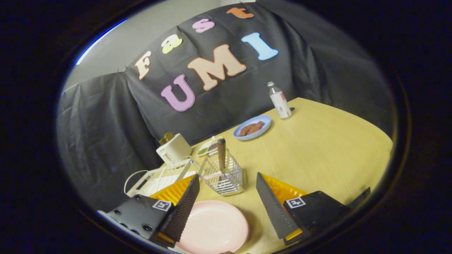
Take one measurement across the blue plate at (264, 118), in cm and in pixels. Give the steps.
Physical size: about 19.3 cm
Edges: (235, 137), (271, 119)
Size in the image = sqrt((271 - 235)^2 + (137 - 119)^2) = 40 px
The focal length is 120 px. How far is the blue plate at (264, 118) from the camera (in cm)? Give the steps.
Depth = focal length * physical size / size in the image = 120 * 19.3 / 40 = 57.9 cm
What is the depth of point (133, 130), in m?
0.789
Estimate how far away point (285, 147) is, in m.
0.314
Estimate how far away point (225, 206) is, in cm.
19.9
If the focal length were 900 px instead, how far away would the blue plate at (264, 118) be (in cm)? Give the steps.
Depth = focal length * physical size / size in the image = 900 * 19.3 / 40 = 434.2 cm
